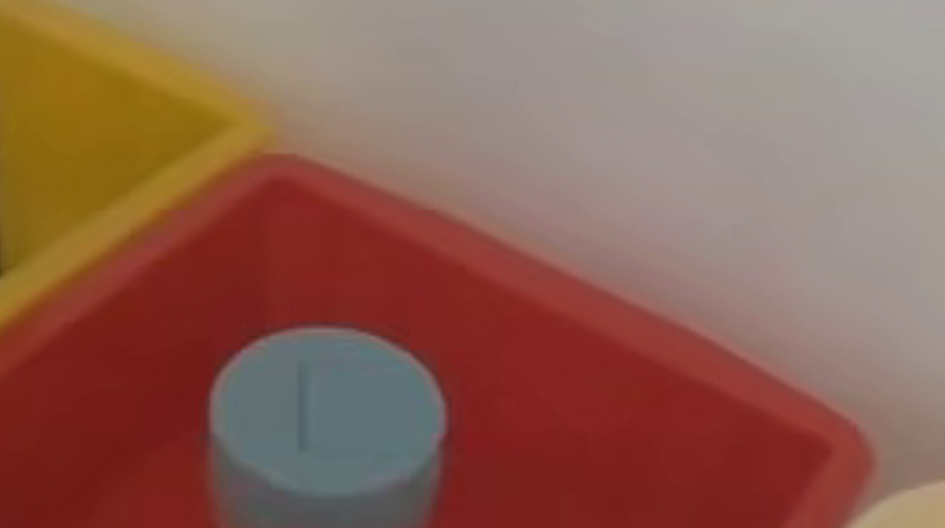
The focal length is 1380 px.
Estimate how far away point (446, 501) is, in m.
0.367
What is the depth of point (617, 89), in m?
0.352
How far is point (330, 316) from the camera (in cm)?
38.8
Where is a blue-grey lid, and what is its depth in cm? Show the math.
Pixel: (327, 414)
Edge pixels: (215, 440), (442, 440)
Apparent size = 442 − 215 = 227 px
True size ≈ 4.6 cm
Depth = focal length × true size ÷ apparent size = 1380 × 4.6 ÷ 227 = 28.0 cm
